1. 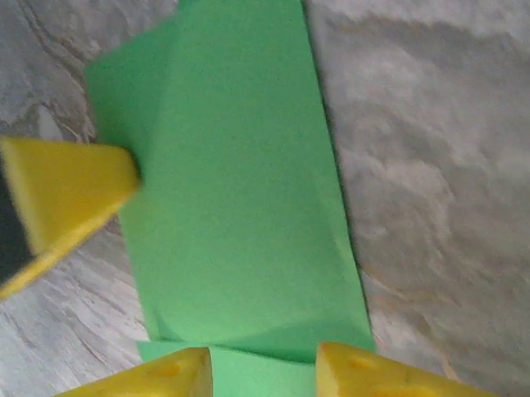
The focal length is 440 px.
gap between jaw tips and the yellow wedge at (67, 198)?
7.6 cm.

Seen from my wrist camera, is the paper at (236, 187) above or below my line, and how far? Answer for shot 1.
2.1 cm up.

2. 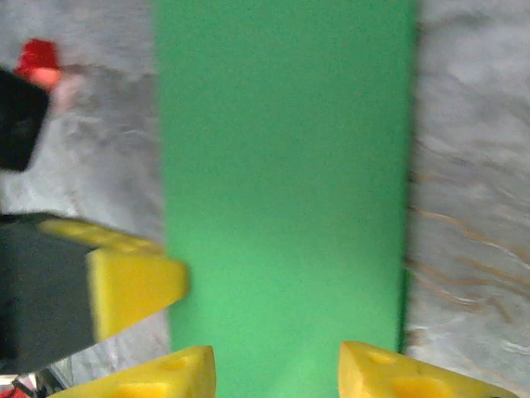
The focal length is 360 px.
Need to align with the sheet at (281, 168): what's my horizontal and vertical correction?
0.2 cm to the right; 3.2 cm up.

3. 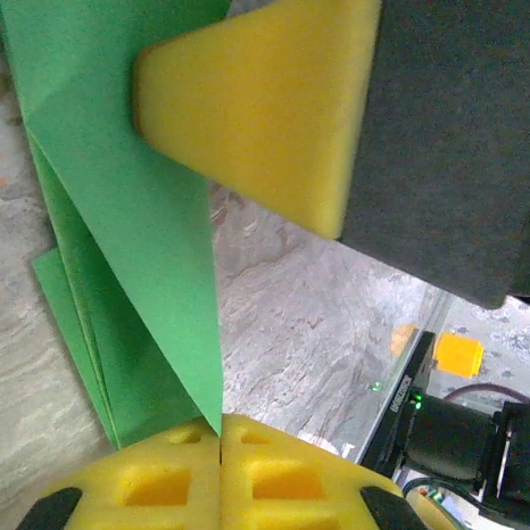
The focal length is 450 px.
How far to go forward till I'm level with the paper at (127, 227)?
0.7 cm.

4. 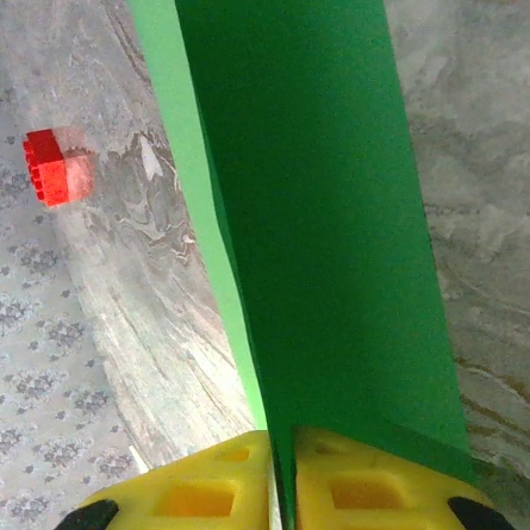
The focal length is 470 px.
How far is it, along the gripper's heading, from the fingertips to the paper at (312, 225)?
1.4 cm.

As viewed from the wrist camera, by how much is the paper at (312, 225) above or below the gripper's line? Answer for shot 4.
4.3 cm up.

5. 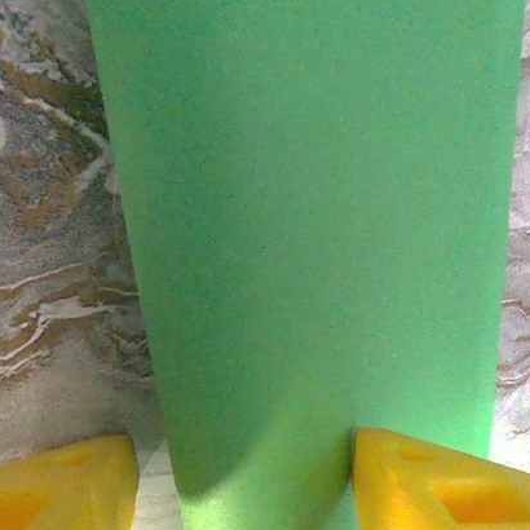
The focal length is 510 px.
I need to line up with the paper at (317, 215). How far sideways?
1.3 cm to the right.

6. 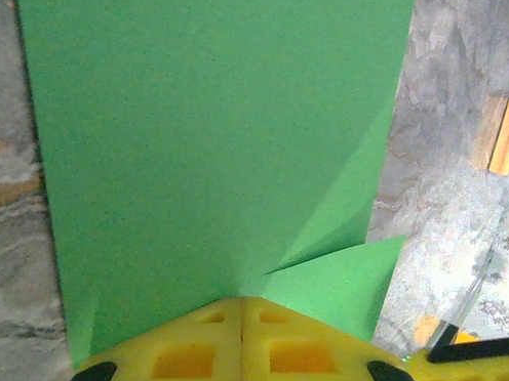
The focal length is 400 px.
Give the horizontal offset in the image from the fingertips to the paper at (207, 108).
0.5 cm to the left.

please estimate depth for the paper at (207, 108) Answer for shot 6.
6.8 cm.

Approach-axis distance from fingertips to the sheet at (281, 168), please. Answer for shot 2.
6.6 cm.

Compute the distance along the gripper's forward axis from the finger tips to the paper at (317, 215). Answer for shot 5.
1.4 cm.

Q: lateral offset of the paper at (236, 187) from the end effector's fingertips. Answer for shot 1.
0.8 cm to the left.

